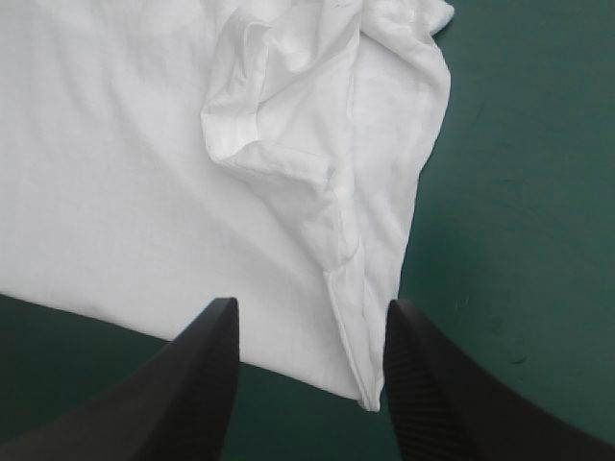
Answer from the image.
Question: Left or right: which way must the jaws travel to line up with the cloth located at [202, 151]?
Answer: Confirmed: left.

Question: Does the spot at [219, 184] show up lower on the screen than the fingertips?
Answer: No.

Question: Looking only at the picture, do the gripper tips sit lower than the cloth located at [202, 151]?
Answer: Yes.

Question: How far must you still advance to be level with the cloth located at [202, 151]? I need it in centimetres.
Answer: About 20.3 centimetres along the axis.

